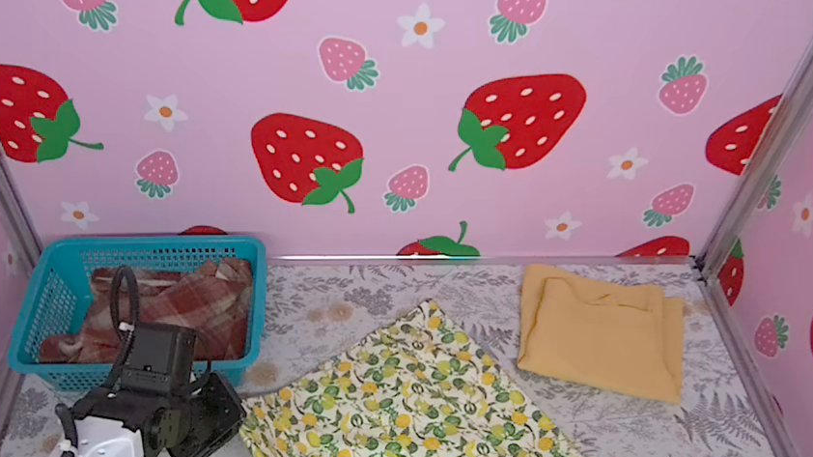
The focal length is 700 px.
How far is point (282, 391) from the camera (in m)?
1.040
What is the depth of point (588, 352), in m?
1.110
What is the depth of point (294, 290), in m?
1.205
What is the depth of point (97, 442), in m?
0.576
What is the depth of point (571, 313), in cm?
114.3
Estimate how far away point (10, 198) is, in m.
1.131
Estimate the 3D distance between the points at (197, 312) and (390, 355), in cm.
31.0
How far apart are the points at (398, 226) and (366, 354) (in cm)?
24.9
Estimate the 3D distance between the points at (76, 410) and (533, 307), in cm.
77.7
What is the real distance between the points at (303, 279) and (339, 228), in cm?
10.8
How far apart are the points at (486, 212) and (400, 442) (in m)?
0.442
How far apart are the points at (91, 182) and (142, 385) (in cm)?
57.7
